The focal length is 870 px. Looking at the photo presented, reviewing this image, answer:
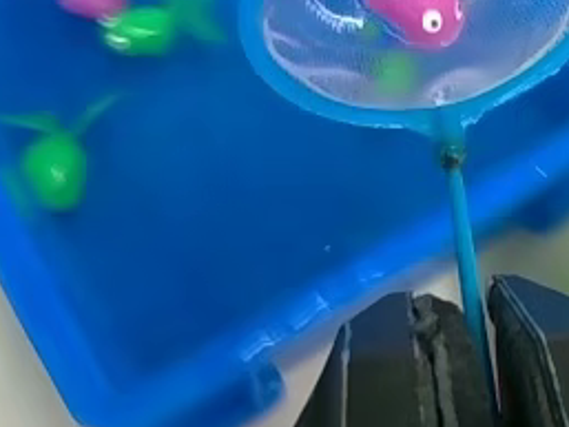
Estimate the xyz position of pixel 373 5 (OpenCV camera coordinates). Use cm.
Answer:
(1.9, -4.3, 18.1)

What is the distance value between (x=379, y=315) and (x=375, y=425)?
0.018m

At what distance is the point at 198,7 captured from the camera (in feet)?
0.999

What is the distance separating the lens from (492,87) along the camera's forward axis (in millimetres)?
163

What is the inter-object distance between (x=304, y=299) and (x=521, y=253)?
7.8 centimetres

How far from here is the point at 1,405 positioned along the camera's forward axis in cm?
26.2

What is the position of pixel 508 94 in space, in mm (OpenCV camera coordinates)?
(42, -23, 161)

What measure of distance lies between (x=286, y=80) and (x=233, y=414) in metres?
0.098

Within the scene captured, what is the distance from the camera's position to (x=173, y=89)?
11.49 inches

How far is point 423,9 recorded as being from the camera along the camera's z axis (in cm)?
17.6

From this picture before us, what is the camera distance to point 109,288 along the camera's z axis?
0.879ft

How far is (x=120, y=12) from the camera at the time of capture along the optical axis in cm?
29.8

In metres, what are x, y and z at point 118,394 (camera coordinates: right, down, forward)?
(-0.038, 0.042, 0.207)

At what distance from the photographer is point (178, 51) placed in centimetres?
29.7

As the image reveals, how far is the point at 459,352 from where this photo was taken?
7.5 centimetres
